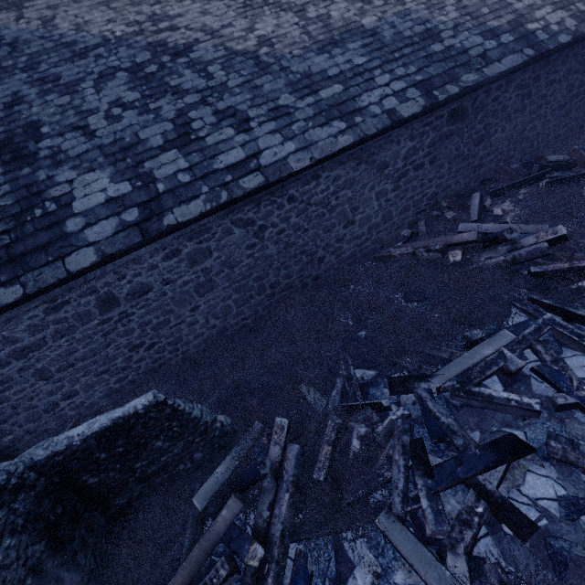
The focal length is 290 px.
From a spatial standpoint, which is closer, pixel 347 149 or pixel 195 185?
pixel 195 185

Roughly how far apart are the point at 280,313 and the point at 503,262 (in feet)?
14.0

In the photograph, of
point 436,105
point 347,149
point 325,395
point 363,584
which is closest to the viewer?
point 363,584

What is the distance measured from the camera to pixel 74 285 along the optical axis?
483 centimetres

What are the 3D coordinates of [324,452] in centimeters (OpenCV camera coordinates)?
(39, 197, 359)

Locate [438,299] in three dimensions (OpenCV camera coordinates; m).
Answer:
(2.46, 0.12, 4.95)

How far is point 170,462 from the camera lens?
3820mm

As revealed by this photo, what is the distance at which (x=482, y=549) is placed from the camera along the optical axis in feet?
8.86

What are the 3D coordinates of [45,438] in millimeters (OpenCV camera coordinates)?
(-4577, 2699, 5414)

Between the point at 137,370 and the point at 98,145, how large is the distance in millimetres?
4287

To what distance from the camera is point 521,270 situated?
18.0 ft

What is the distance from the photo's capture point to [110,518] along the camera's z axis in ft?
12.3

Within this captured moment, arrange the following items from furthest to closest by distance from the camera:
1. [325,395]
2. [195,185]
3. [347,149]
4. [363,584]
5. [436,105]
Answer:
[436,105], [347,149], [195,185], [325,395], [363,584]

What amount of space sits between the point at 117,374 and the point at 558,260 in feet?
27.1

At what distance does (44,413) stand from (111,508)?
2889 mm

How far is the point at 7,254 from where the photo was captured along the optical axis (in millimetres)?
4605

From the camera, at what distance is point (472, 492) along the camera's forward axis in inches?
117

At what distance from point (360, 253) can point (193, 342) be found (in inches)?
170

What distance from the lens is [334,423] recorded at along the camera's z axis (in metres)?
3.82

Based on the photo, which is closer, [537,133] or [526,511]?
[526,511]

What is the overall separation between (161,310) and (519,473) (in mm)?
5697

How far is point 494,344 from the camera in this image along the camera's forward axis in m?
4.18

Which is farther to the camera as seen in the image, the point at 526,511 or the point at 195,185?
the point at 195,185
